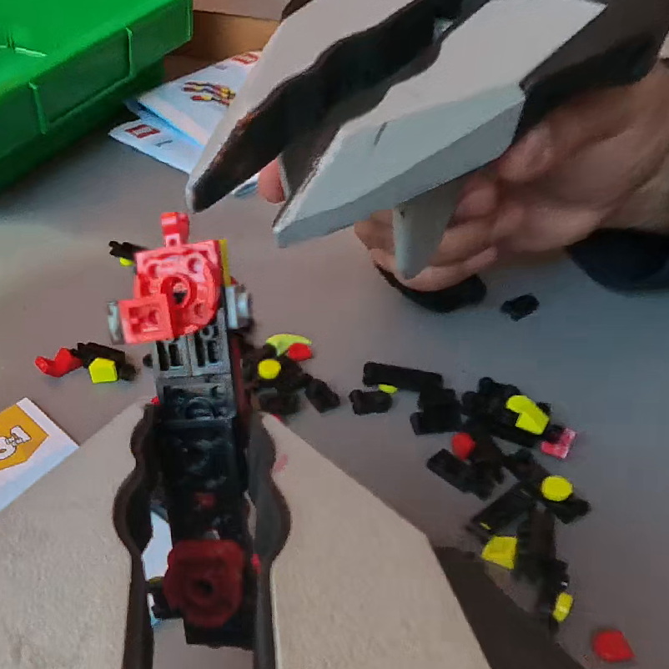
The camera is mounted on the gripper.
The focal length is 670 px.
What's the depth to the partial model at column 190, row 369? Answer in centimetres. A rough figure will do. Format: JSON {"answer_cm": 13}
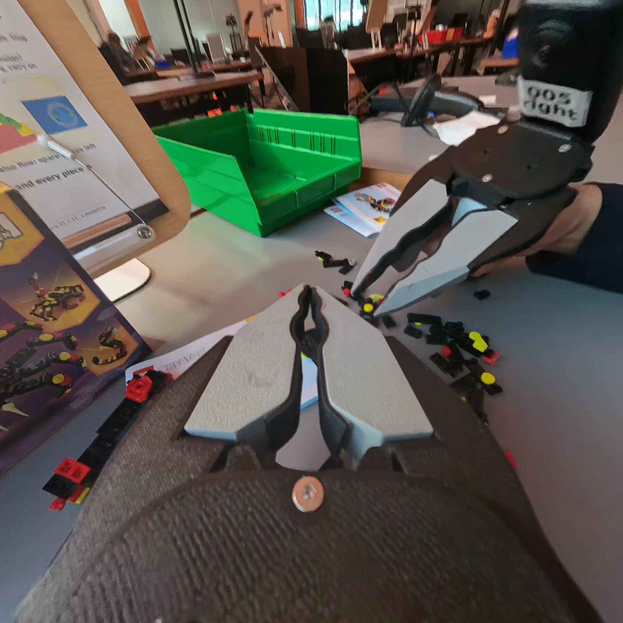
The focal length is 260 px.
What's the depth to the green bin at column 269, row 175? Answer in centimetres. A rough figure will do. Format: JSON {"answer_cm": 53}
